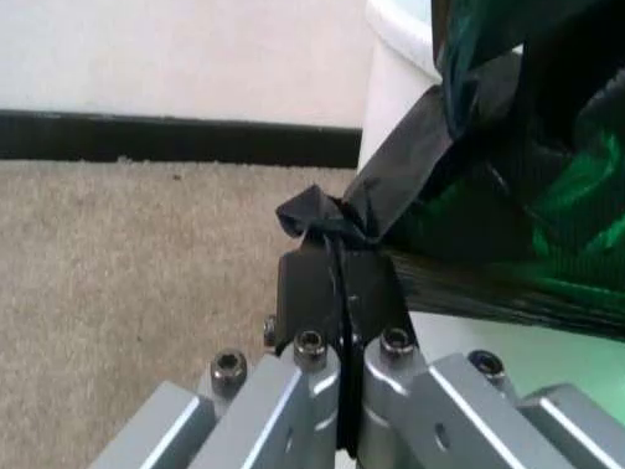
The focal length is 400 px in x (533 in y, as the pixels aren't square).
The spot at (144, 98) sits 51 centimeters from the camera.
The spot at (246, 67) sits 53 centimeters from the camera.
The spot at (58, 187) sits 48 centimeters from the camera.
